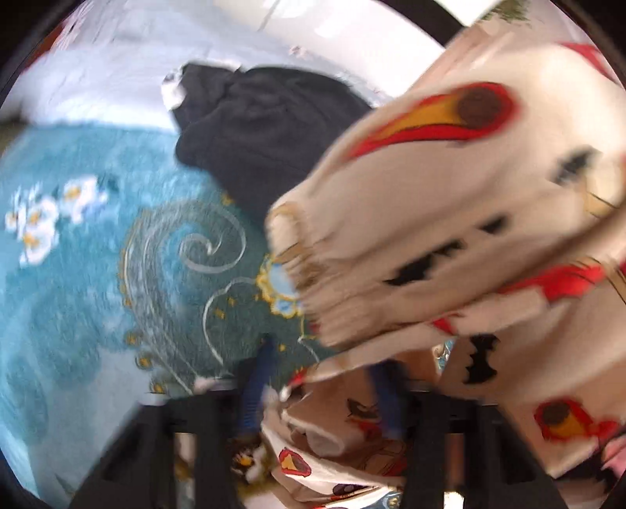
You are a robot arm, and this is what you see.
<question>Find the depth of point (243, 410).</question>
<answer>Close to 7.3 centimeters.</answer>
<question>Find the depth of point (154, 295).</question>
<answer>Close to 18.9 centimeters.</answer>
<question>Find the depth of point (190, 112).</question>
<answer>Close to 24.0 centimeters.</answer>
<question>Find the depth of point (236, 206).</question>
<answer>Close to 27.1 centimeters.</answer>
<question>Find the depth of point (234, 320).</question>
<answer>Close to 21.7 centimeters.</answer>
